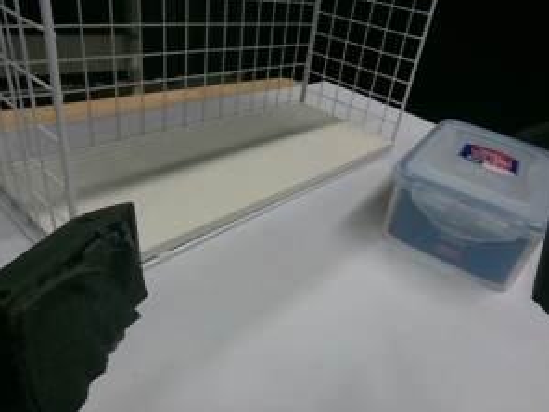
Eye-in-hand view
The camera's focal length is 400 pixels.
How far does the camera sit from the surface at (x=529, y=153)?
38.5cm.
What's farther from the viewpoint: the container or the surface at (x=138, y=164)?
The surface at (x=138, y=164).
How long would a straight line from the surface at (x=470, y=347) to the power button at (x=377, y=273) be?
Not in view.
